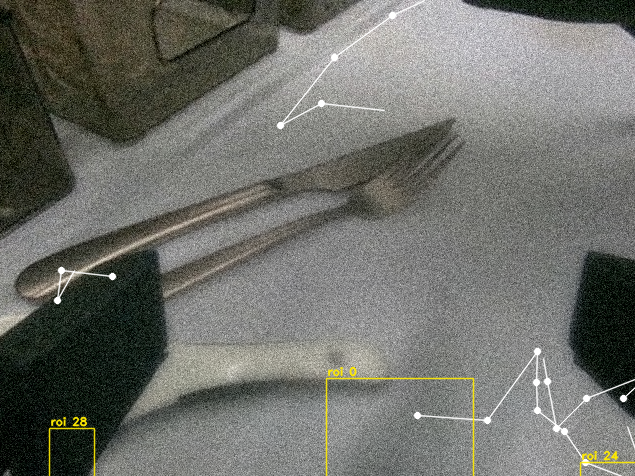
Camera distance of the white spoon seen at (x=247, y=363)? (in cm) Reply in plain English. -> Its depth is about 15.0 centimeters.
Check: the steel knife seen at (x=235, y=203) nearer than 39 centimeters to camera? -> Yes
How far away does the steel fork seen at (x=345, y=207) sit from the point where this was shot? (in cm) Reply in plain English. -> Roughly 20.3 centimeters from the viewpoint.
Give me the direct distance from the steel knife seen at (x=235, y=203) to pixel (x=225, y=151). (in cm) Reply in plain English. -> I get 4.5 centimeters.
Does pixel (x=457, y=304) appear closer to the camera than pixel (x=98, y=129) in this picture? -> Yes
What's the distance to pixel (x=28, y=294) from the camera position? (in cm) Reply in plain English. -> The camera is 16.1 centimeters from pixel (x=28, y=294).
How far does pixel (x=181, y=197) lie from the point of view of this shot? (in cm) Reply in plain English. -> It's roughly 20.5 centimeters from the lens.
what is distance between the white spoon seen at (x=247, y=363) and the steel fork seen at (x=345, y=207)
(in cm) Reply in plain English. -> Roughly 8.8 centimeters in a straight line.
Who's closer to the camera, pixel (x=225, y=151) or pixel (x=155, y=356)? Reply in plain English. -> Pixel (x=155, y=356) is closer.
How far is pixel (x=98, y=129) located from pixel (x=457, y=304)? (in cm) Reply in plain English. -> I get 19.7 centimeters.
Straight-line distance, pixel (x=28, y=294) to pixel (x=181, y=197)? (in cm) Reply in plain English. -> It comes to 7.4 centimeters.
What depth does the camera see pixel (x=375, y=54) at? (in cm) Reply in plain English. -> Roughly 32.1 centimeters.
